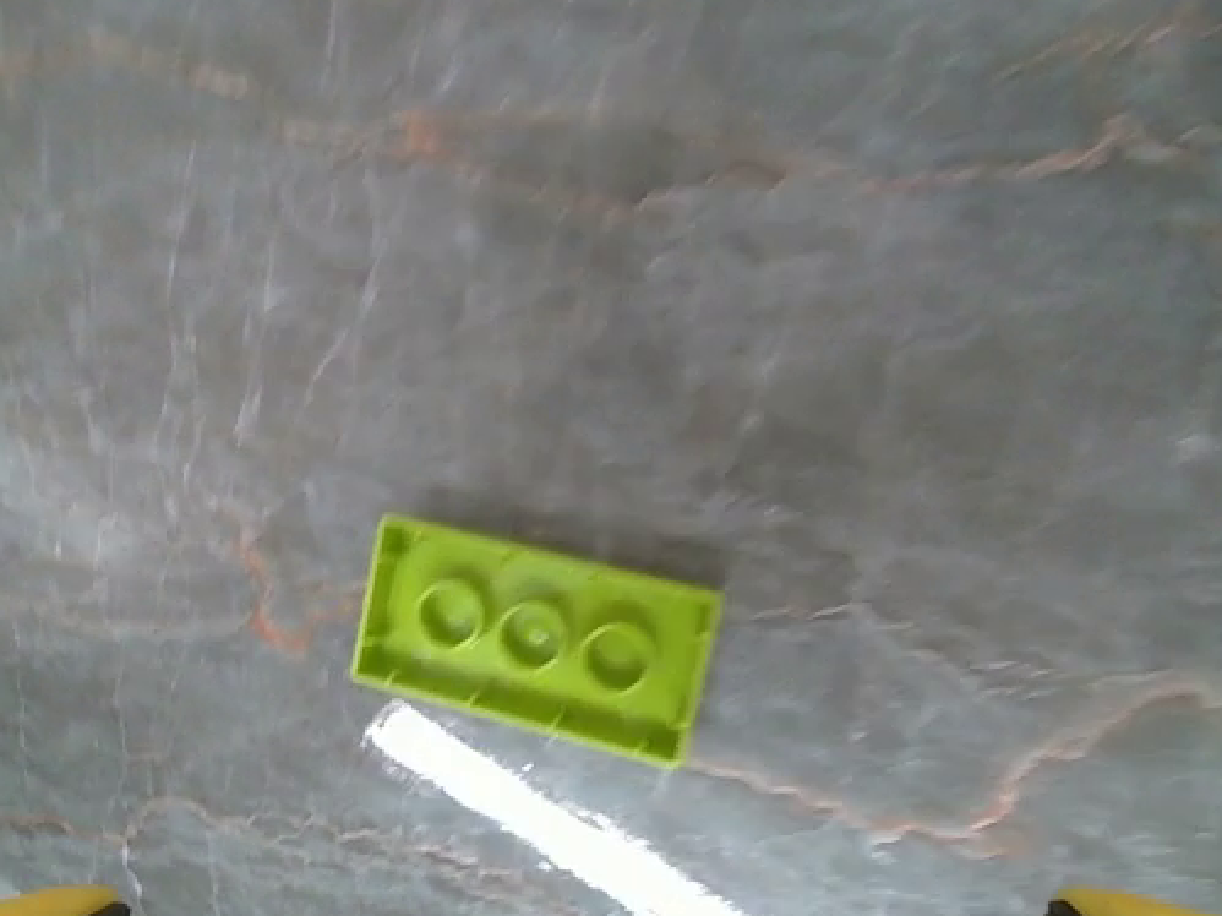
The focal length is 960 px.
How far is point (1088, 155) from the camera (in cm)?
15.9
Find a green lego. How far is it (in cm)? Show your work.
Position in the image: (586, 652)
Edges: (365, 599), (700, 681)
Apparent size = √((700 - 365)² + (681 - 599)²) = 345 px
Actual size ≈ 6.3 cm
Distance from the camera = focal length · actual size / apparent size = 960 · 6.3 / 345 = 17.5 cm
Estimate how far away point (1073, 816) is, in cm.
16.9
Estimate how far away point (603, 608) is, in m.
0.172
